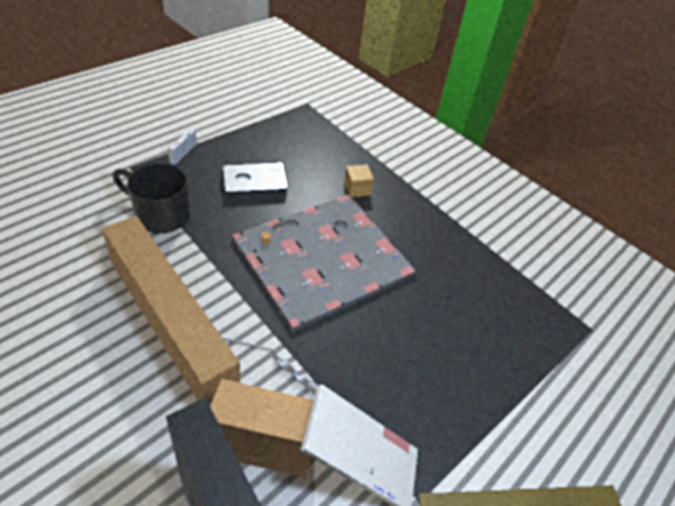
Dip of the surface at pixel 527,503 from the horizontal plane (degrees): 1
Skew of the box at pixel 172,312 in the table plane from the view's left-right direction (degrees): 53
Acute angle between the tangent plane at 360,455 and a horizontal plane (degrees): 38
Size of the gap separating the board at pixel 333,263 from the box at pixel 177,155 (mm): 183
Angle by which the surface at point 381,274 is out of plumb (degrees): 89
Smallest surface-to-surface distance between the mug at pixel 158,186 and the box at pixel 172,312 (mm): 28
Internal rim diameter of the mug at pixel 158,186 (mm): 73
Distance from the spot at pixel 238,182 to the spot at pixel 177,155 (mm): 114
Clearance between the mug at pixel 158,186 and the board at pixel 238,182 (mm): 55
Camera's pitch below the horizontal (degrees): 48
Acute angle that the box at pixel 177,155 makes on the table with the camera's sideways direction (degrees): 68
